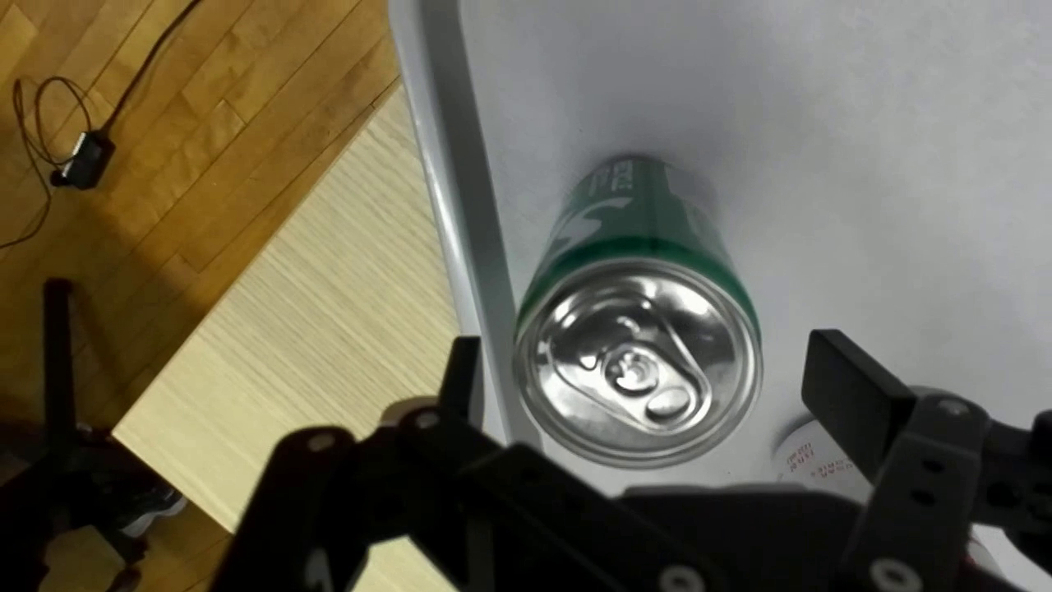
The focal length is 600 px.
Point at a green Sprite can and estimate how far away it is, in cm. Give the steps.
Position in the image: (637, 364)
Opposite edges: (515, 373), (733, 271)
Apparent size = √((733 − 515)² + (373 − 271)²) = 241 px
Actual size ≈ 5.2 cm
Distance from the camera = focal length × actual size / apparent size = 600 × 5.2 / 241 = 12.9 cm
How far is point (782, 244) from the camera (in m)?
0.218
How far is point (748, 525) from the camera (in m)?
0.087
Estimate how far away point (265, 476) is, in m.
0.097
